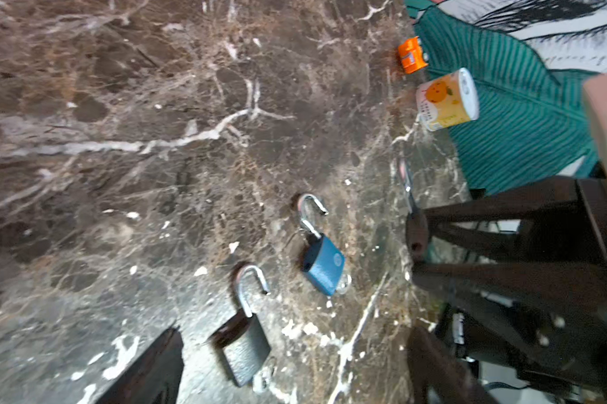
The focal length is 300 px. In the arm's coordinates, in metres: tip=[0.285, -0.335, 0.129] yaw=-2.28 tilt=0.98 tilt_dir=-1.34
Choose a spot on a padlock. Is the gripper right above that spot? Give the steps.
Padlock: at (243, 344)
Going straight down, the gripper lands at: (161, 307)
Offset right in the picture ≈ 0.051 m
Offset up in the picture ≈ -0.024 m
Picture right, in the arm's axes = (cos(yaw), sin(yaw)) = (cos(-2.28), sin(-2.28)) = (-0.651, -0.759)
Picture up, in the arm's axes = (-sin(yaw), cos(yaw)) = (0.759, -0.651)
Move = offset right * picture right + offset up * picture up = 0.051 * (-0.651, -0.759) + (-0.024) * (0.759, -0.651) = (-0.051, -0.023) m
New position = tip + move = (0.285, -0.335) + (-0.051, -0.023) = (0.234, -0.358) m
Distance to move = sqrt((-0.051)^2 + (-0.023)^2) = 0.056 m
Lined up (within 0.02 m)? 0.056 >= 0.02, so no
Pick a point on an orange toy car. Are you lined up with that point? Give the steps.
Orange toy car: at (413, 57)
Going straight down, the gripper lands at: (161, 307)
Offset right in the picture ≈ 0.313 m
Offset up in the picture ≈ 0.290 m
Picture right, in the arm's axes = (cos(yaw), sin(yaw)) = (cos(-2.28), sin(-2.28)) = (-0.651, -0.759)
Picture up, in the arm's axes = (-sin(yaw), cos(yaw)) = (0.759, -0.651)
Move = offset right * picture right + offset up * picture up = 0.313 * (-0.651, -0.759) + 0.290 * (0.759, -0.651) = (0.016, -0.426) m
New position = tip + move = (0.285, -0.335) + (0.016, -0.426) = (0.301, -0.761) m
Distance to move = sqrt(0.016^2 + (-0.426)^2) = 0.426 m
Lined up (within 0.02 m)? 0.426 >= 0.02, so no
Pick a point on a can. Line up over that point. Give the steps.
Can: at (446, 96)
Going straight down, the gripper lands at: (161, 307)
Offset right in the picture ≈ 0.359 m
Offset up in the picture ≈ 0.240 m
Picture right, in the arm's axes = (cos(yaw), sin(yaw)) = (cos(-2.28), sin(-2.28)) = (-0.651, -0.759)
Picture up, in the arm's axes = (-sin(yaw), cos(yaw)) = (0.759, -0.651)
Move = offset right * picture right + offset up * picture up = 0.359 * (-0.651, -0.759) + 0.240 * (0.759, -0.651) = (-0.052, -0.429) m
New position = tip + move = (0.285, -0.335) + (-0.052, -0.429) = (0.233, -0.764) m
Distance to move = sqrt((-0.052)^2 + (-0.429)^2) = 0.432 m
Already lined up (within 0.02 m)? 0.432 >= 0.02, so no
